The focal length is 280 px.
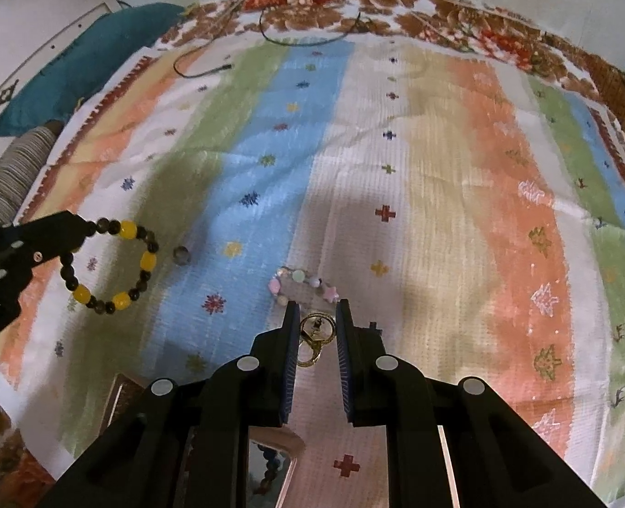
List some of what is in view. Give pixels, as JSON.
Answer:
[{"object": "small grey ring", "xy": [182, 255]}, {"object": "bracelet", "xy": [112, 265]}]

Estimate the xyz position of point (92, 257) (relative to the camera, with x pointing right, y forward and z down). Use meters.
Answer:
(-0.275, 0.272, 0.008)

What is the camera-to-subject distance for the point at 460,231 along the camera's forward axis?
0.830 feet

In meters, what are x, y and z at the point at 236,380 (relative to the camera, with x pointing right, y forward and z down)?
(-0.022, 0.071, 0.036)

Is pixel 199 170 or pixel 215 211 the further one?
pixel 199 170

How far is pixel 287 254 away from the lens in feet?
0.855

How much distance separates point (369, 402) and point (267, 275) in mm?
194

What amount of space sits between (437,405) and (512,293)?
22.5 centimetres

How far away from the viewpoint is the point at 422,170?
28.8 centimetres

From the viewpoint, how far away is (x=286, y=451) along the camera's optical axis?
13.5cm

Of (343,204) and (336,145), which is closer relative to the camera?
(343,204)

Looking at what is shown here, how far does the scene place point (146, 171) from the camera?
32.4 centimetres

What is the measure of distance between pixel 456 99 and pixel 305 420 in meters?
0.465

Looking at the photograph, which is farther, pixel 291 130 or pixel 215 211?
pixel 291 130

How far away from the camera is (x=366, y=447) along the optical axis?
0.582 feet

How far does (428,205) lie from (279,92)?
287mm

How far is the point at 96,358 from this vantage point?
21.6cm

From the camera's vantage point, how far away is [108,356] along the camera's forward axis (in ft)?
0.714
